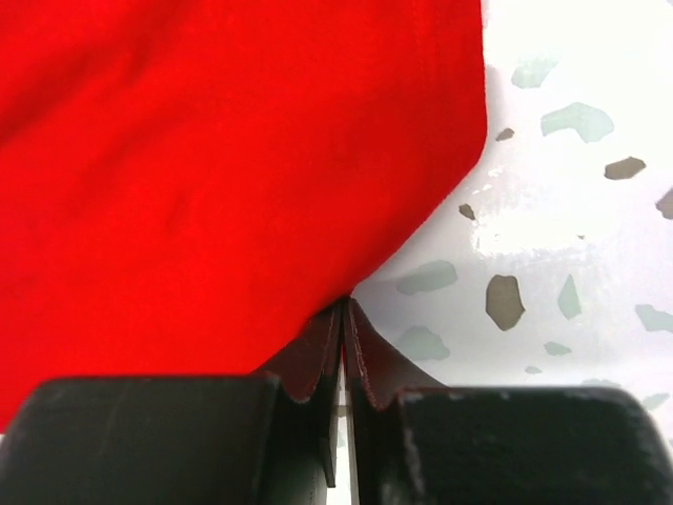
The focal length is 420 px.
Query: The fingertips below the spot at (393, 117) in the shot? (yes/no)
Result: Yes
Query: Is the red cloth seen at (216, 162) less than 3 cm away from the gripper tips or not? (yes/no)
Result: No
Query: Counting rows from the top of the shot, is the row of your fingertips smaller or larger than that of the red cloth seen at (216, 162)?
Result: Larger
